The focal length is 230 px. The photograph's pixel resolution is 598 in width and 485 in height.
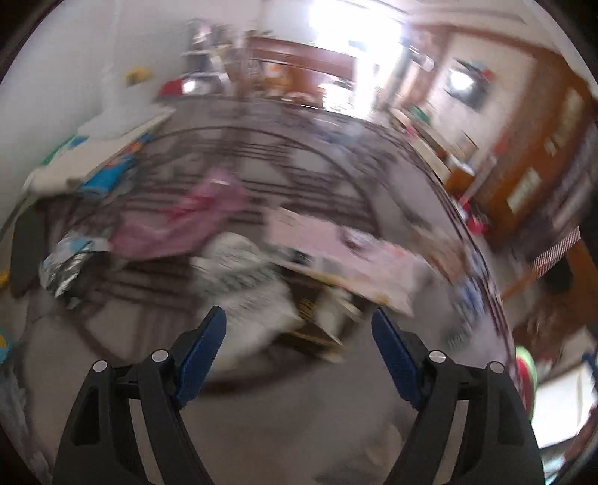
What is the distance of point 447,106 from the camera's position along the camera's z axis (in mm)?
2296

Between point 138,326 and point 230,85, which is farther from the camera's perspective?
point 230,85

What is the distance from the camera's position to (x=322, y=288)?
0.636 ft

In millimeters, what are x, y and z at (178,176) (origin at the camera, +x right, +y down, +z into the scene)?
(-163, -102, 271)

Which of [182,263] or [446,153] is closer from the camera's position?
[182,263]

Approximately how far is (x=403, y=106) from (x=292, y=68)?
400.6 cm

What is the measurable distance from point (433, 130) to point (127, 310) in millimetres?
3727

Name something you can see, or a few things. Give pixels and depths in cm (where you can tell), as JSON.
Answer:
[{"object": "patterned tablecloth", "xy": [262, 410], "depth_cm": 14.0}, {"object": "crumpled white wrapper", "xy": [239, 269], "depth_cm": 15.6}, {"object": "pink bag", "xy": [194, 220], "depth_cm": 19.9}, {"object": "pale pink flat pack", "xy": [336, 239], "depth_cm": 19.7}, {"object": "silver foil wrapper", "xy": [67, 265]}]

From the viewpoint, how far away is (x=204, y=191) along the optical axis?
19.4cm

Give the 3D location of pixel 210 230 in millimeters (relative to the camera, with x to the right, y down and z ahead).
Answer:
(-93, -23, 228)

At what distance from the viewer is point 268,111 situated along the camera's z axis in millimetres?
475

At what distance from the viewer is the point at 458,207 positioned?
187.4cm

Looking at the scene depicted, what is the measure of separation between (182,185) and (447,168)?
265.7 cm

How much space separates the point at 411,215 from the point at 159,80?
3.229ft

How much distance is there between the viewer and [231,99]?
503mm

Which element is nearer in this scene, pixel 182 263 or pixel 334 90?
pixel 182 263

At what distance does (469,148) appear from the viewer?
6.585 feet

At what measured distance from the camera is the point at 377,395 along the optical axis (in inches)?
6.38
